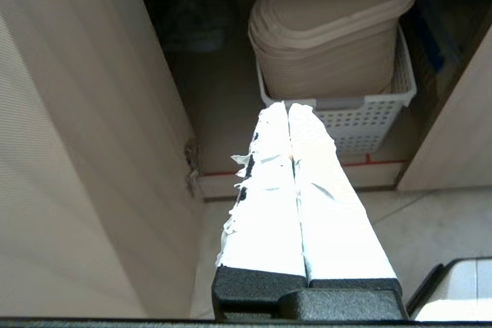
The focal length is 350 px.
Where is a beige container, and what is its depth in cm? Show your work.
Pixel: (325, 16)
Opposite edges: (251, 41), (396, 28)
Span in the image = √((396 - 251)² + (41 - 28)²) = 146 px
Real span ≈ 22.2 cm
Distance from the camera = focal length × real span / span in the image = 350 × 22.2 / 146 = 53.2 cm
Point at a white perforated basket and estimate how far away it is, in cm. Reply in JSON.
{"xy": [357, 118], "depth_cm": 62.8}
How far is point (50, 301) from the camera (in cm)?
26.9
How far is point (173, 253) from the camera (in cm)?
54.1
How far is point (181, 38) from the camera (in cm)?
95.8
